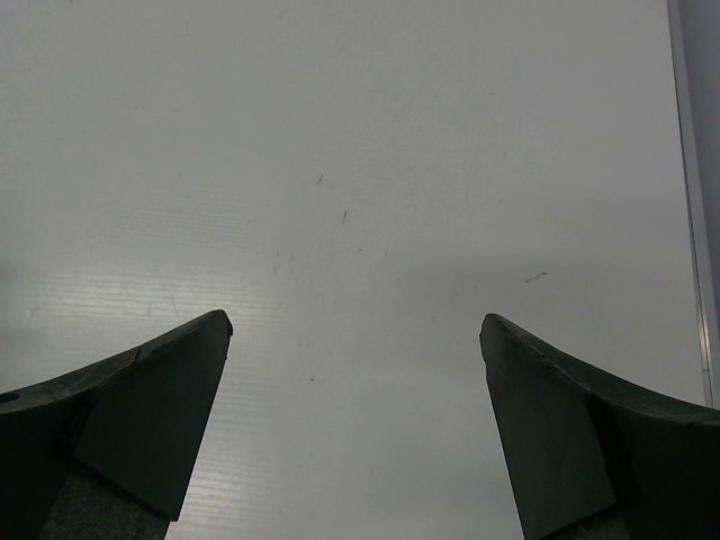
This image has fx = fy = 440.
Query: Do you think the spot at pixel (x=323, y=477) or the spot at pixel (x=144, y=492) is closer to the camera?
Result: spot at pixel (x=144, y=492)
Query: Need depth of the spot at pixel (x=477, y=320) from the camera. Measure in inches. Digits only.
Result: 12.6
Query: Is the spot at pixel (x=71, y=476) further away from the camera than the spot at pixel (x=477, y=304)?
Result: Nope
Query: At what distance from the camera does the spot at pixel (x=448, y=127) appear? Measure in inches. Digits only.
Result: 14.0
